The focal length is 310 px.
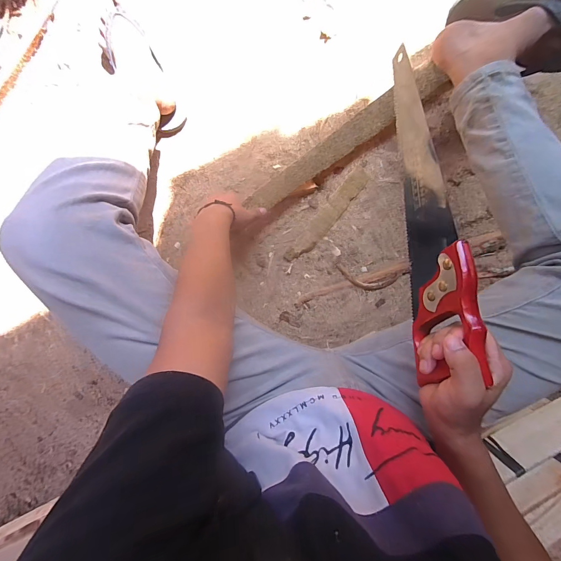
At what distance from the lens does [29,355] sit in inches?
26.48

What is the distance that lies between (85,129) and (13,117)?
137mm

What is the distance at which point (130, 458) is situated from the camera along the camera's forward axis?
19.3 cm

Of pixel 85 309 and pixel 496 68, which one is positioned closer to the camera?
pixel 85 309

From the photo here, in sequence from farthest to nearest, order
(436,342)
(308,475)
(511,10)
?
(511,10)
(436,342)
(308,475)

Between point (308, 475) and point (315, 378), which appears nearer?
point (308, 475)

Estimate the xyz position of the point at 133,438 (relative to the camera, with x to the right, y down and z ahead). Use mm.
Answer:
(-96, 104, 203)

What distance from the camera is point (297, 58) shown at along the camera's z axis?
25.02 inches

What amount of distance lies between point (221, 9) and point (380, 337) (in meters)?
0.68

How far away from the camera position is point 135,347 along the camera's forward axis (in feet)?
1.09

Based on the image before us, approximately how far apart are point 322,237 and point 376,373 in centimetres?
31.2

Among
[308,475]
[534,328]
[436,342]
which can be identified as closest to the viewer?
[308,475]

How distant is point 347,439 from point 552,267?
1.046 ft

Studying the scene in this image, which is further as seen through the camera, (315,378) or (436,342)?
(315,378)

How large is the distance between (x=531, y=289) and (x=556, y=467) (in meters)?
0.29

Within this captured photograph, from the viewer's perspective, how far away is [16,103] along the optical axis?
2.043ft

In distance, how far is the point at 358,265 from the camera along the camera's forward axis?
0.66m

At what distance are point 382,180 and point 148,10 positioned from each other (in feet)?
1.76

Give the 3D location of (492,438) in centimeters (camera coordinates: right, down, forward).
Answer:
(37.2, 27.8, 54.4)

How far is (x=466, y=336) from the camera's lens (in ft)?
0.94

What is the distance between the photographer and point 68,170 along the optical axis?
14.39 inches

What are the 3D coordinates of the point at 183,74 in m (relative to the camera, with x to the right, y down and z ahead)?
(-0.193, -0.410, 0.617)

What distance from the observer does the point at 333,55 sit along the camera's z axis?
626mm
